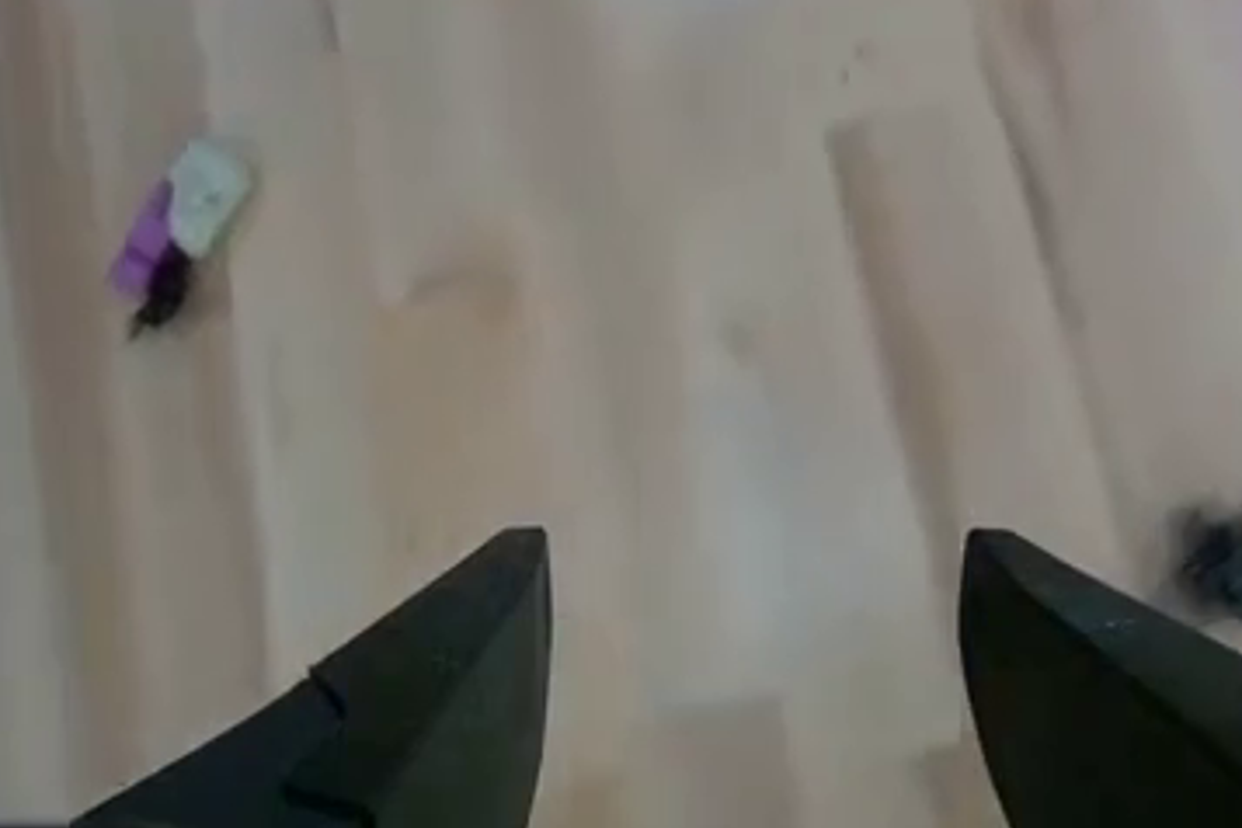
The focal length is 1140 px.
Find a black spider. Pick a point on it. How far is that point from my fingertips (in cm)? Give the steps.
Where the fingertips would meet: pixel (778, 595), depth ≈ 10.9 cm
Black spider: pixel (1233, 579), depth ≈ 24.8 cm
Ahead = object depth - fingertip depth = 24.8 - 10.9 = 13.9 cm
Right of the fingertips ≈ 11.4 cm
Down from the fingertips ≈ 2.0 cm
Total distance = sqrt(ahead^2 + right^2 + down^2) = sqrt(13.9^2 + 11.4^2 + 2.0^2) = 18.1 cm
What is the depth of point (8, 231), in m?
0.36
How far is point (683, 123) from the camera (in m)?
0.30
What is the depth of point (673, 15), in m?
0.31
